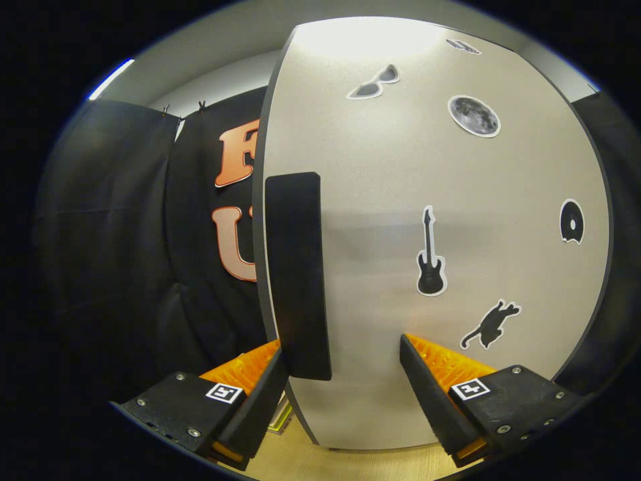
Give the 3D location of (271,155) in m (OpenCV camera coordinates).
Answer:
(-0.036, -0.069, 0.143)

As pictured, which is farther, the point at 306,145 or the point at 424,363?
the point at 306,145

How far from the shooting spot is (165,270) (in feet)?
2.38

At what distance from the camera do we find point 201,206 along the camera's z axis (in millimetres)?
734

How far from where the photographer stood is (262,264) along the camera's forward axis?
15.1cm

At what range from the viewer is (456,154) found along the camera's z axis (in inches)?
4.41

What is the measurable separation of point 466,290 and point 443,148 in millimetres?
109

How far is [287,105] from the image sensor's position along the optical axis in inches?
5.43

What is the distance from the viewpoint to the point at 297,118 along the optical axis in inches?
5.37

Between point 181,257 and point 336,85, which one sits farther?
point 181,257

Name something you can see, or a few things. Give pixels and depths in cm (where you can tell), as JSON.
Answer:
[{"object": "wood floor", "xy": [337, 464]}, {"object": "pale cabinet door", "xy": [444, 201], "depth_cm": 11.7}]

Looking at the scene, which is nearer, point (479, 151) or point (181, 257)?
point (479, 151)

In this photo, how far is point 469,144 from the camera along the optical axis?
108 millimetres

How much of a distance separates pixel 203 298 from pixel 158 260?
268mm

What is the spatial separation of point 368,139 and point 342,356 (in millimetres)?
174

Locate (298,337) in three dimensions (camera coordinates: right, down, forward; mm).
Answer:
(-13, 61, 110)

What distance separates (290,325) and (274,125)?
15.6 cm

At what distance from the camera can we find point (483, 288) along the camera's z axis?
0.11 m
